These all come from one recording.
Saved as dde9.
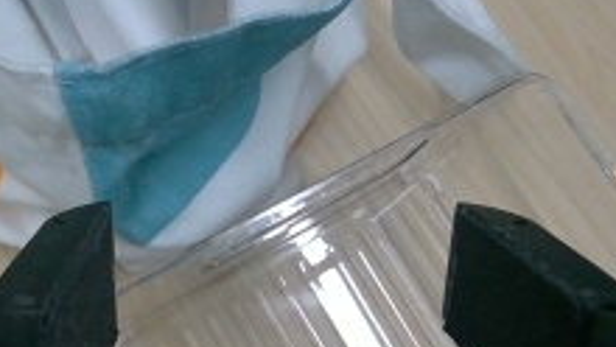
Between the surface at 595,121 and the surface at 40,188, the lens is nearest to the surface at 40,188.
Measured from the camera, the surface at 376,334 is 0.234 m away.
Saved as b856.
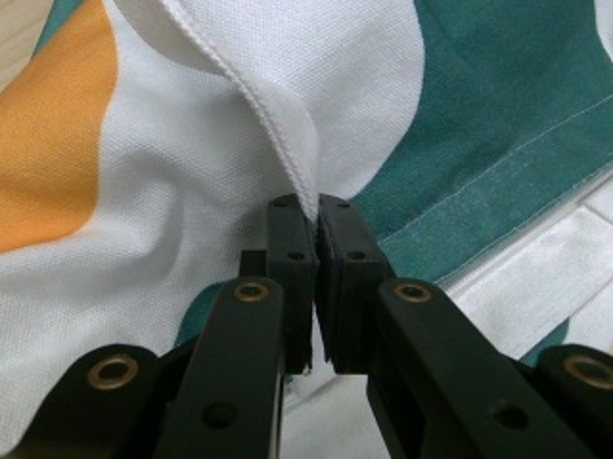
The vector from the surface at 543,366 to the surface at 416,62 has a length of 0.098 m.
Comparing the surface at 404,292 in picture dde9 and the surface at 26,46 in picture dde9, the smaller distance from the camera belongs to the surface at 26,46 in picture dde9.
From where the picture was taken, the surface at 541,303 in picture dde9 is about 0.081 m away.
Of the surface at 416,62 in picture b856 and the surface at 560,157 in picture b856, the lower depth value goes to the surface at 416,62 in picture b856.
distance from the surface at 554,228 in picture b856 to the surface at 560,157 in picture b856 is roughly 0.028 m
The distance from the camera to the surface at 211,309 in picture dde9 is 0.220 m.
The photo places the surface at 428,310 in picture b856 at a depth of 0.072 m.
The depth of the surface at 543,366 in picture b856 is 0.063 m.
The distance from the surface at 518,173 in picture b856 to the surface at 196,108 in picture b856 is 0.121 m.
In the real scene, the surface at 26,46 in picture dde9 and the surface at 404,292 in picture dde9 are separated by 0.168 m, point to point.
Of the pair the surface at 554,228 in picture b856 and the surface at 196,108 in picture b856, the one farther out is the surface at 554,228 in picture b856.
